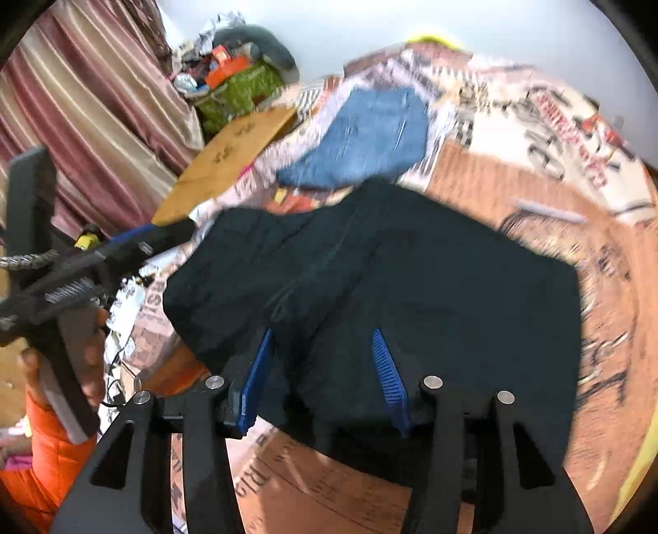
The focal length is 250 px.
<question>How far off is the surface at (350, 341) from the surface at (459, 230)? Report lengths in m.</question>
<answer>Roughly 0.130 m in a straight line.</answer>
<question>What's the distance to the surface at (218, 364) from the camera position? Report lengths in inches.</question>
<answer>That's 8.0 in.</answer>
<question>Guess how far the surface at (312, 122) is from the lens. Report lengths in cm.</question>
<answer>I'd say 52.8 cm.</answer>
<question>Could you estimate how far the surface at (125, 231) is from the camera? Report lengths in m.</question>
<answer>Its depth is about 1.193 m.</answer>
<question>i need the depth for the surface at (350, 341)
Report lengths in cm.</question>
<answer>16.7 cm from the camera.</answer>
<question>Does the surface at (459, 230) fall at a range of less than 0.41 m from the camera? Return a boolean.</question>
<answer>True</answer>
